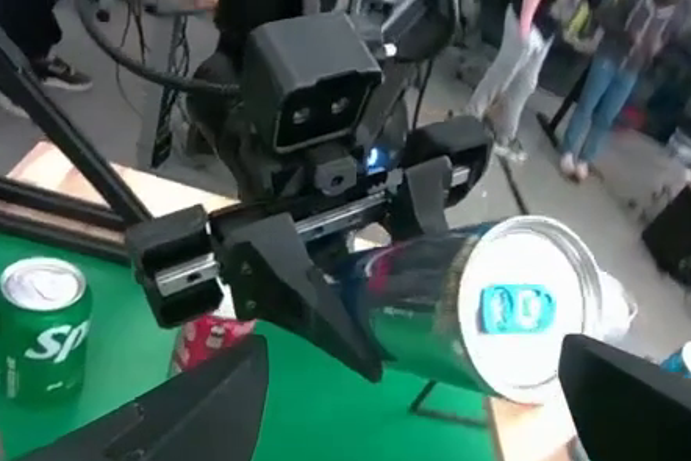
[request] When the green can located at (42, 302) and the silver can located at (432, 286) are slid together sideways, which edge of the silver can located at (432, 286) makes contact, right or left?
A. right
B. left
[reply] B
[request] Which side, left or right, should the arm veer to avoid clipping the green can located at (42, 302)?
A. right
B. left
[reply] A
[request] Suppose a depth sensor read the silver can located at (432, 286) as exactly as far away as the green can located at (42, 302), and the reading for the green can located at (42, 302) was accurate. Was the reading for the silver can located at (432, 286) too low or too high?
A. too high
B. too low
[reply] A
